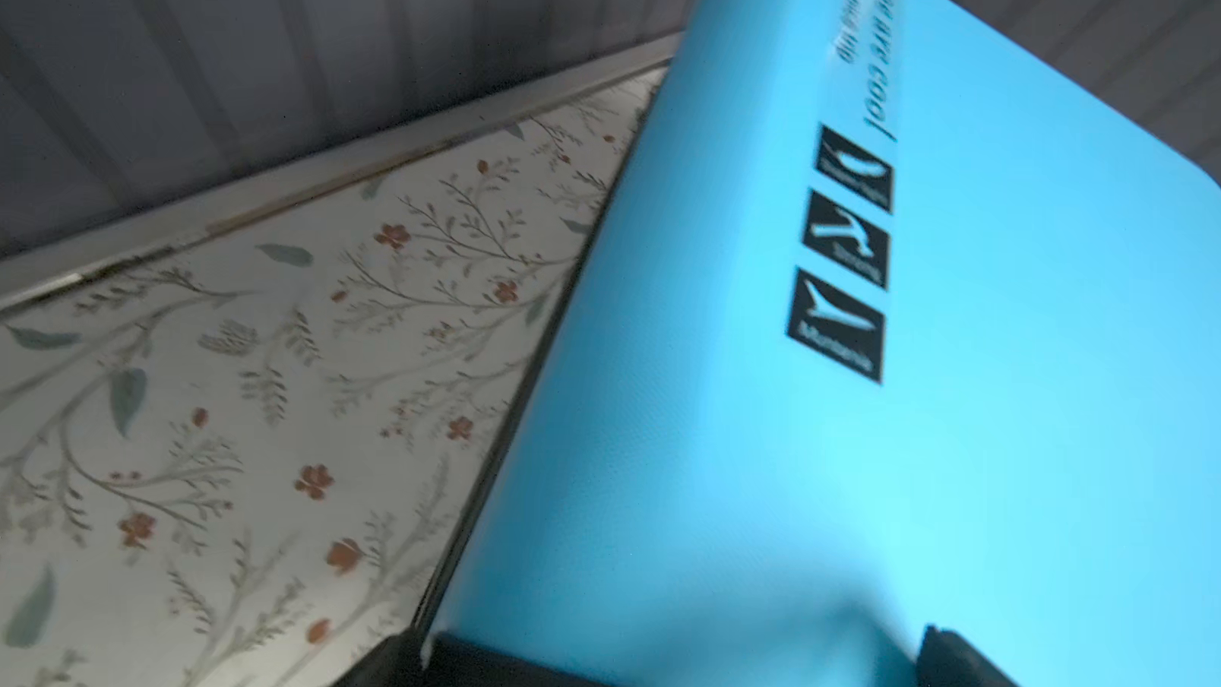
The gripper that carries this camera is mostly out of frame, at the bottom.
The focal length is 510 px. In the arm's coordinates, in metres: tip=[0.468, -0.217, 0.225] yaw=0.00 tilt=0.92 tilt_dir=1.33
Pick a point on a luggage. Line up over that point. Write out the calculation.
Luggage: pixel (965, 388)
Going straight down, the gripper lands at: (663, 666)
Gap right in the picture ≈ 0.071 m
Gap up in the picture ≈ 0.054 m
Picture right, in the arm's axes = (cos(yaw), sin(yaw)) = (cos(0.00), sin(0.00)) = (1.000, 0.000)
Picture up, in the arm's axes = (-sin(yaw), cos(yaw)) = (0.000, 1.000)
Move = gap right × picture right + gap up × picture up = 0.071 × (1.000, 0.000) + 0.054 × (0.000, 1.000) = (0.071, 0.054) m
New position = tip + move = (0.468, -0.217) + (0.071, 0.054) = (0.539, -0.163) m
Distance to move = √(0.071² + 0.054²) = 0.089 m
Lined up to begin with (within 0.02 m)? 0.089 ≥ 0.02, so no
